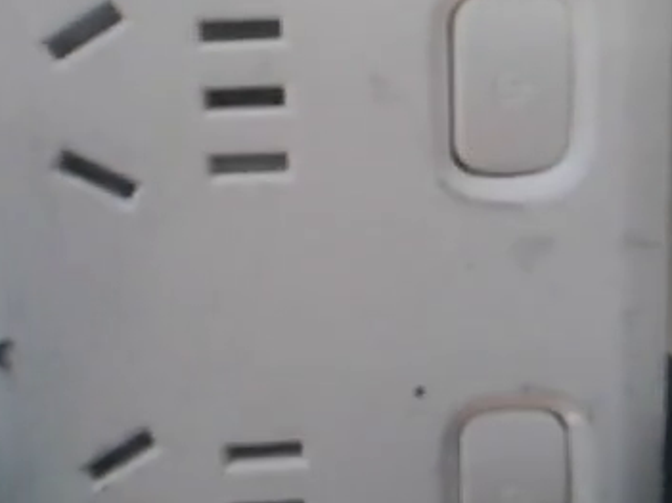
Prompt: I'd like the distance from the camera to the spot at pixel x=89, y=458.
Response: 0.089 m

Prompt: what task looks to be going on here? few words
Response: Unclear, maybe approaching a power outlet

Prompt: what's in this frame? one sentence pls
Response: A close-up of a pale panel with dark slots on the left and rounded rocker switches on the right, like a wall power outlet.

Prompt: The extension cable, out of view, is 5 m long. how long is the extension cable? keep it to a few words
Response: 5 m

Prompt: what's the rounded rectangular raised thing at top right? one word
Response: Switch

